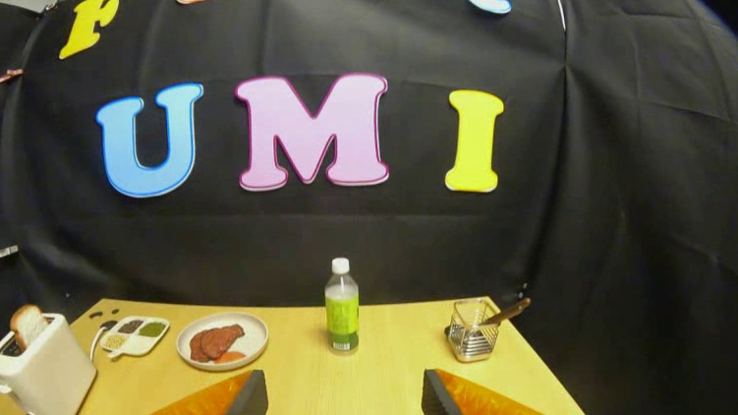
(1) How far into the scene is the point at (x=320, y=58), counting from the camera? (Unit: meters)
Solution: The depth is 0.703 m.
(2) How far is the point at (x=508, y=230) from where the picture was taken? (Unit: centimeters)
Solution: Maybe 85.5 cm.
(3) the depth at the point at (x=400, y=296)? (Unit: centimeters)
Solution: 83.8 cm from the camera.
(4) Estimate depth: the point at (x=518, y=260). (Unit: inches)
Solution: I'd say 34.7 in.
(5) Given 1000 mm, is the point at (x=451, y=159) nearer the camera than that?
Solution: Yes.
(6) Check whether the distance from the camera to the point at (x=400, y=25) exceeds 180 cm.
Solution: No.
